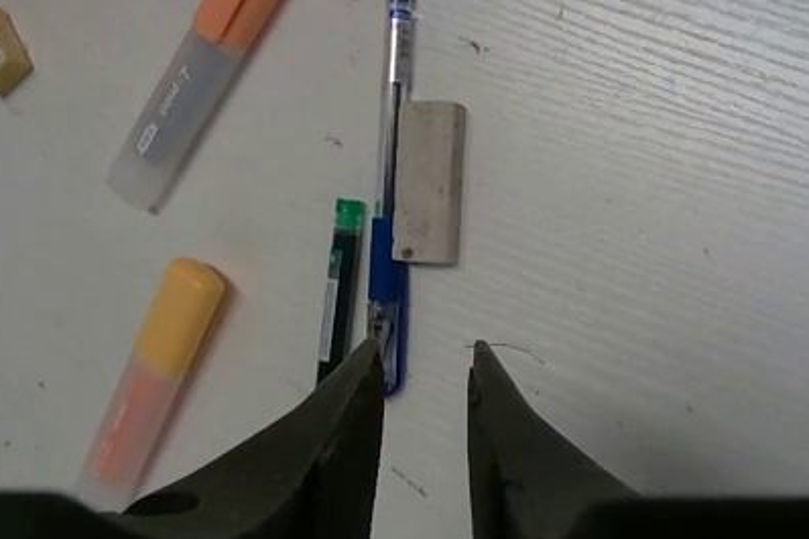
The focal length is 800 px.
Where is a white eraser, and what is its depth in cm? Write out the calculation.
Position in the image: (431, 127)
Edge pixels: (426, 264), (433, 103)
Span in pixels = √((433 − 426)² + (264 − 103)²) = 161 px
Physical span ≈ 5.4 cm
Distance = focal length × physical span / span in pixels = 800 × 5.4 / 161 = 26.8 cm
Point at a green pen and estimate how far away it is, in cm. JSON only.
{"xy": [350, 212], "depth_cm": 28.6}
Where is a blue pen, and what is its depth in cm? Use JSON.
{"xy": [387, 277], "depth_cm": 28.0}
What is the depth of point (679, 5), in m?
0.248
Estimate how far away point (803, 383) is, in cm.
23.8
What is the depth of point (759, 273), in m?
0.242
